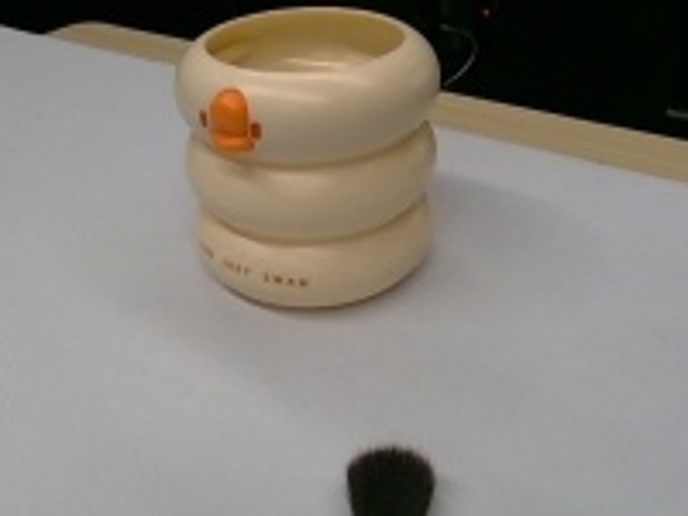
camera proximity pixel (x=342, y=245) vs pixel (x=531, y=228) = pixel (x=342, y=245)
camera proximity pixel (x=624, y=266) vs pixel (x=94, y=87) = pixel (x=624, y=266)
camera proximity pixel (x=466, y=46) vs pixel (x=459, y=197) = pixel (x=459, y=197)
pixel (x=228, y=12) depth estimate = 151 centimetres
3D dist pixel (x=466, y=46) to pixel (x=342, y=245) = 150 centimetres
